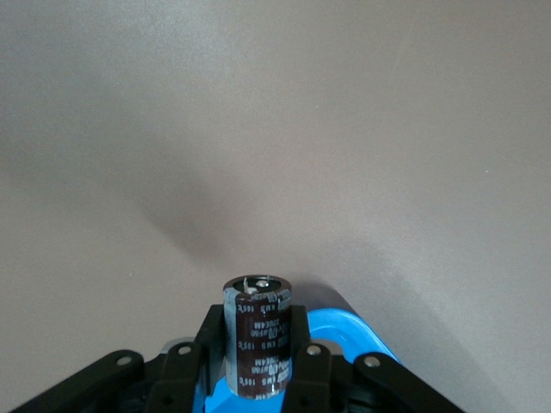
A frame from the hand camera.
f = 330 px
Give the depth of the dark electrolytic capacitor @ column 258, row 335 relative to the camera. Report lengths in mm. 135 mm.
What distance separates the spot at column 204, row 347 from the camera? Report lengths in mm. 124 mm.
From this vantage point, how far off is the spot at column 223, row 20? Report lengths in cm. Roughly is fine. 22 cm.
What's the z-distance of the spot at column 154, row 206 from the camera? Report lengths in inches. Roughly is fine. 9 in.
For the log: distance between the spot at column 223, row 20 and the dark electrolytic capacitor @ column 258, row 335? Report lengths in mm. 198 mm.
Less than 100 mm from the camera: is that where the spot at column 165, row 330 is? No.
